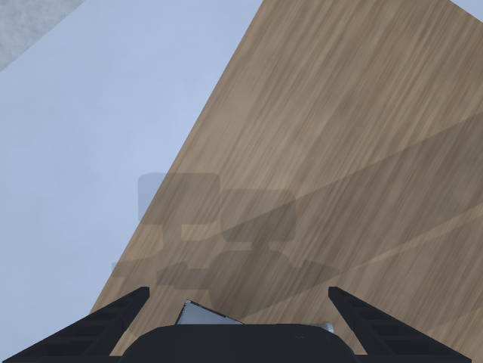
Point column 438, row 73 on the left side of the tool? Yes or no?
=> no
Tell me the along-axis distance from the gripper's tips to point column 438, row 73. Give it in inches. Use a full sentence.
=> Ignoring sideways offset, point column 438, row 73 is ahead of the fingertips along the gripper's axis by 3.2 in.
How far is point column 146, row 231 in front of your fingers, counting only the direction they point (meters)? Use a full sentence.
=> In the gripper's forward direction, the gap from the tips to point column 146, row 231 measures 0.065 m.
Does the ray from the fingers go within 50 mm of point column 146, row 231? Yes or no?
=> no
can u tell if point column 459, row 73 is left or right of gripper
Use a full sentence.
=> With respect to the fingers, point column 459, row 73 is located on the right.
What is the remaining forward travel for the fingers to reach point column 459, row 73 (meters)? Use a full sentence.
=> Ignoring sideways offset, point column 459, row 73 is ahead of the fingertips along the gripper's axis by 0.083 m.
